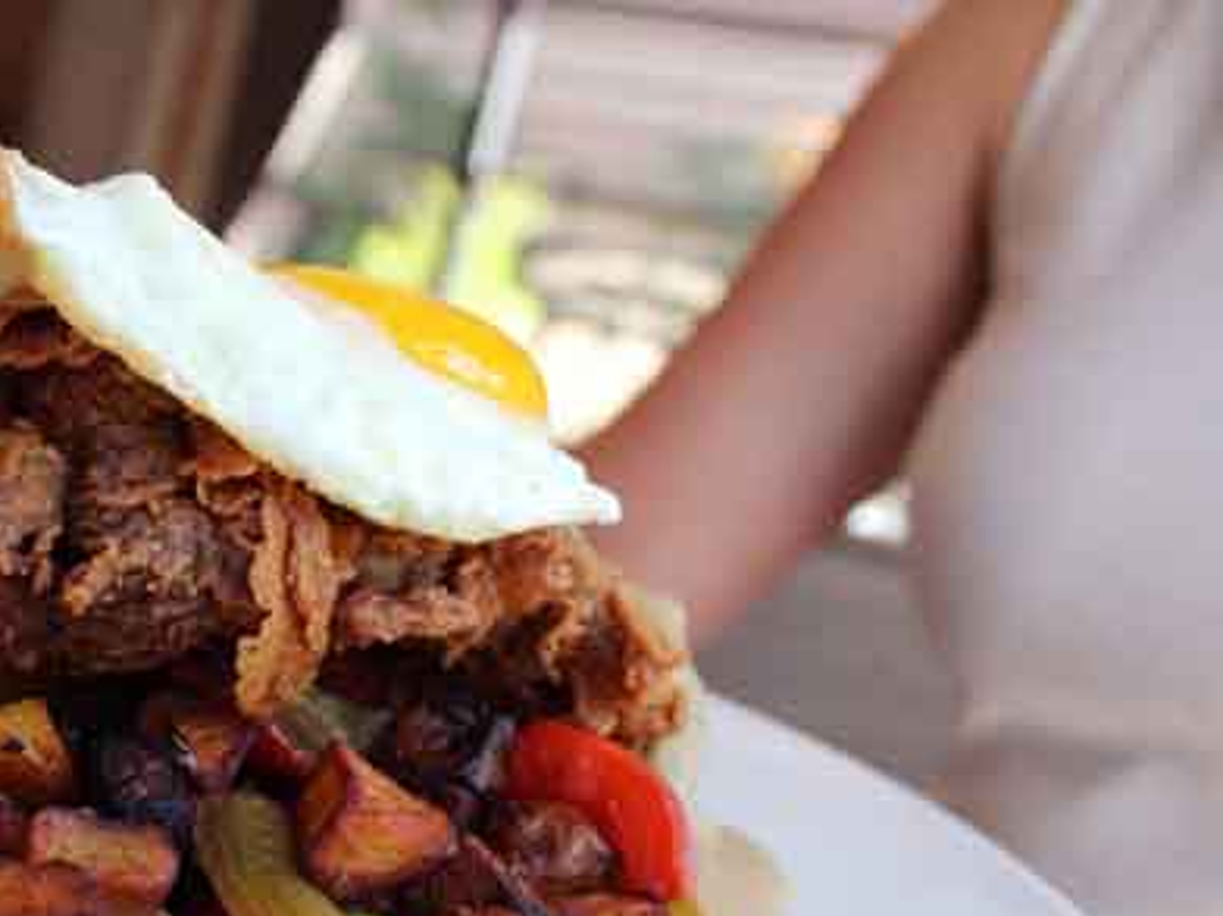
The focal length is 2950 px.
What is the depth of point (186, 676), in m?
0.388
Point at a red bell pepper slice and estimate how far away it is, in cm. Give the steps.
Pixel: (608, 801)
Opposite edges: (523, 726), (692, 876)
Size in the image = √((692 - 523)² + (876 - 726)²) = 226 px
Real size ≈ 3.0 cm
Distance from the camera = focal length × real size / size in the image = 2950 × 3.0 / 226 = 39.2 cm
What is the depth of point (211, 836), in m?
0.364
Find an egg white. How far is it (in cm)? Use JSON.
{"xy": [226, 342], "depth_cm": 36.0}
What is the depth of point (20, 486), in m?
0.362
